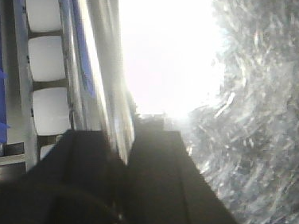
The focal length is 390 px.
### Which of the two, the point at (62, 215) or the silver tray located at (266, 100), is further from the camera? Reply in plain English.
Between the silver tray located at (266, 100) and the point at (62, 215), the one that lies farther from the camera is the silver tray located at (266, 100).

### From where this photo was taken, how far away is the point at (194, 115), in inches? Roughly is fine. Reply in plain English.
From where the picture was taken, the point at (194, 115) is about 9in away.

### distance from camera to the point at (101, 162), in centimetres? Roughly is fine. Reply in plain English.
Relative to the camera, the point at (101, 162) sits at a depth of 10cm.

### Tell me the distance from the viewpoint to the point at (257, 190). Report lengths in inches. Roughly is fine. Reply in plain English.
From the lens, the point at (257, 190) is about 9in away.

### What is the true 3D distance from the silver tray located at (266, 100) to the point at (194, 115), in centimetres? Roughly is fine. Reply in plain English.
The real-world distance between the silver tray located at (266, 100) and the point at (194, 115) is approximately 4cm.

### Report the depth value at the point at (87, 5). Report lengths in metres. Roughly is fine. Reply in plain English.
In this image, the depth of the point at (87, 5) is roughly 0.20m.

